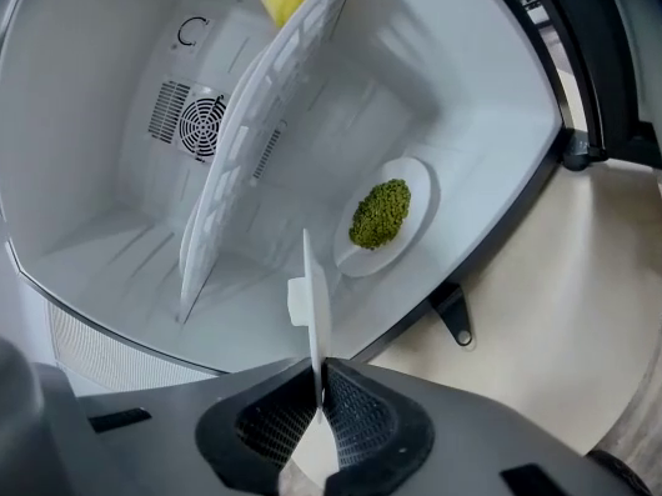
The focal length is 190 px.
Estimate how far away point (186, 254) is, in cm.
15.7
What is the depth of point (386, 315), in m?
0.166
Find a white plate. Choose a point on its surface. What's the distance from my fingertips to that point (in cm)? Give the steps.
Where the fingertips would meet: at (308, 357), depth ≈ 10.7 cm
White plate: at (352, 260), depth ≈ 22.0 cm
Ahead = object depth − fingertip depth = 22.0 − 10.7 = 11.3 cm
Right of the fingertips ≈ 4.5 cm
Down from the fingertips ≈ -6.2 cm
Total distance = √(ahead² + right² + down²) = √(11.3² + 4.5² + (-6.2)²) = 13.7 cm
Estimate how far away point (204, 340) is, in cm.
19.1
